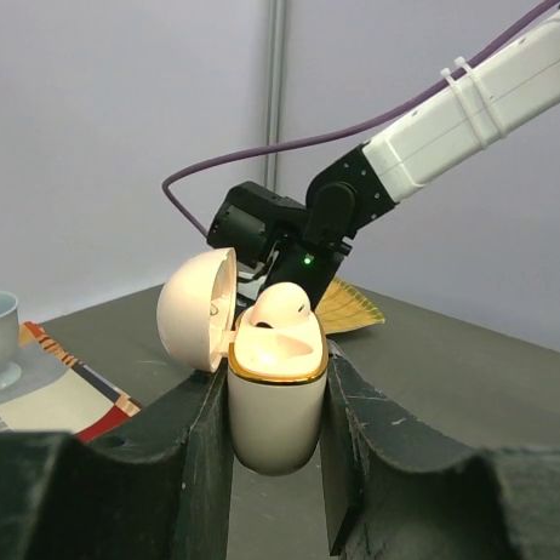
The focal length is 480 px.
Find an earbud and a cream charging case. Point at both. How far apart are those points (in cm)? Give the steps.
Earbud: pixel (283, 306), depth ≈ 12.5 cm
Cream charging case: pixel (276, 366), depth ≈ 10.8 cm
Difference across the image ≈ 1.3 cm
Depth difference = 12.5 - 10.8 = 1.7 cm
Straight-line distance = √(difference across the image² + depth difference²) = √(1.3² + 1.7²) = 2.1 cm
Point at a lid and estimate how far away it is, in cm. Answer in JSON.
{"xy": [196, 303], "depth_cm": 11.0}
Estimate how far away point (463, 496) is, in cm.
3.8
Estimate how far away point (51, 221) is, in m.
0.697
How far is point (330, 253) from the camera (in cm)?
42.2
